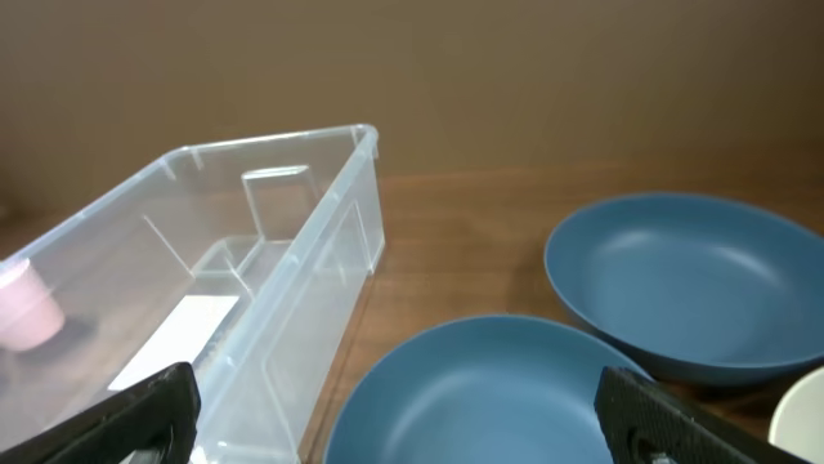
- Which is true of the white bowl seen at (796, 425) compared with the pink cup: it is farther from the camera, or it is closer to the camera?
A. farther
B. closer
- B
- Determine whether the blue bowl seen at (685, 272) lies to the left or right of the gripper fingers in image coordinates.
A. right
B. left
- A
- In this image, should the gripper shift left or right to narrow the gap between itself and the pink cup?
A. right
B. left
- B
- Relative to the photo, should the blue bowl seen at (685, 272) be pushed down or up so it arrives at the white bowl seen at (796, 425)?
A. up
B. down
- B
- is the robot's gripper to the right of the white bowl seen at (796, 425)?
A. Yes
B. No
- B
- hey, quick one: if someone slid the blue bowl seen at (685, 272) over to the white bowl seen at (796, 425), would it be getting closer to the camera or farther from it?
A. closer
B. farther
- A
